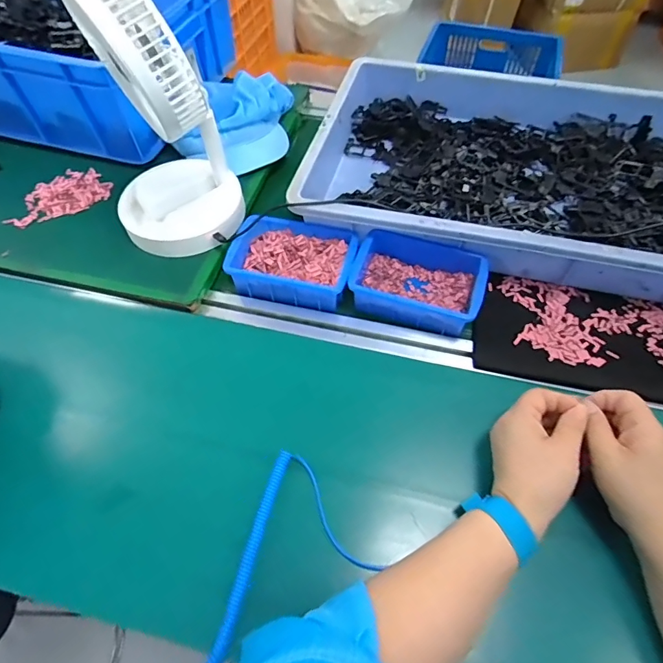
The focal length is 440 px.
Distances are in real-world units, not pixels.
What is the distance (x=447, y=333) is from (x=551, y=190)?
27.6 centimetres

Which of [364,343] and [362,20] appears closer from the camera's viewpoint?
[364,343]

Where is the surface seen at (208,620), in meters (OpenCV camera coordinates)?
(-0.103, 0.242, 0.383)

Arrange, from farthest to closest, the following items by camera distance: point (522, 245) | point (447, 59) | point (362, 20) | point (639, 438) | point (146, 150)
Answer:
1. point (447, 59)
2. point (362, 20)
3. point (146, 150)
4. point (522, 245)
5. point (639, 438)

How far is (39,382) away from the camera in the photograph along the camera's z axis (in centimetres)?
49.8

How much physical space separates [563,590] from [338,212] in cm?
44.2

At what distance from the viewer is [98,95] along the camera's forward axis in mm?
576

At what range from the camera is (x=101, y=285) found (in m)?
0.550

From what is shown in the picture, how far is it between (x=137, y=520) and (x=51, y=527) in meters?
0.074

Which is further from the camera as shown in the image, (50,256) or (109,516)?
(50,256)

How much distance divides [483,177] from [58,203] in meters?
0.593

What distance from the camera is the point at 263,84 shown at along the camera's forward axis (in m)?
0.651

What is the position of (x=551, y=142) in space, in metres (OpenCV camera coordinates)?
(0.322, -0.277, 0.637)

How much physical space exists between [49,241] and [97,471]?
321 millimetres

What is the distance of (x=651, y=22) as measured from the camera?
1.545 m

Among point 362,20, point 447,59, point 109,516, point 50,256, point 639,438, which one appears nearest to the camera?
point 639,438

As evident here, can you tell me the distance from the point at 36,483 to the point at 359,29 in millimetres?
1441

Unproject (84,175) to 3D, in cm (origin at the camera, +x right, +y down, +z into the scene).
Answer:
(-36.0, -22.9, 64.3)

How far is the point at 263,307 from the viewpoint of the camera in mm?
547

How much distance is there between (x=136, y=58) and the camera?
37.6cm

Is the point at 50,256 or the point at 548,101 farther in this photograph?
the point at 548,101

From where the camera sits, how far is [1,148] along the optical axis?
0.685 m

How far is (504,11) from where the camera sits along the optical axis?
70.48 inches
